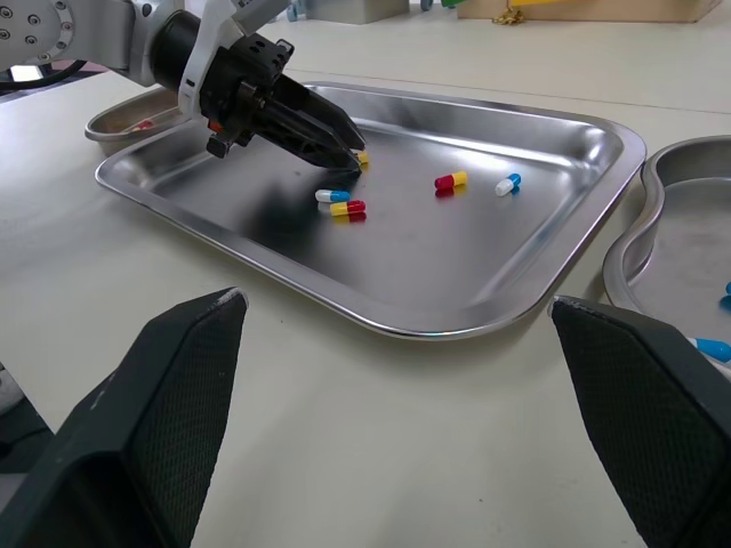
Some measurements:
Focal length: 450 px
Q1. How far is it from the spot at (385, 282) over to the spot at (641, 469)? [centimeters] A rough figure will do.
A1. 14 centimeters

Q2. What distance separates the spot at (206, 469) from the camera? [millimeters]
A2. 77 millimeters

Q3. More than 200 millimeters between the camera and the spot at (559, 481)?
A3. no

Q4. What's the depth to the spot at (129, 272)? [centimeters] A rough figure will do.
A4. 24 centimeters

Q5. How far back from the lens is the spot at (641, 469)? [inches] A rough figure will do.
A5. 3 inches

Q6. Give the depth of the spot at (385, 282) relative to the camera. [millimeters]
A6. 204 millimeters

